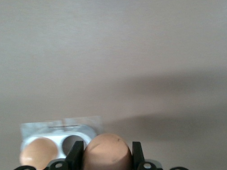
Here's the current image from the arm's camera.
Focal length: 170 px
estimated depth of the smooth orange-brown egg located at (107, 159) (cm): 13.4
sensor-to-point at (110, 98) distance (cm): 26.3
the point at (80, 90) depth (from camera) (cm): 26.6
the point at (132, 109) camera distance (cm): 26.2
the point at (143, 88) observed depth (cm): 25.6
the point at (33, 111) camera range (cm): 27.9
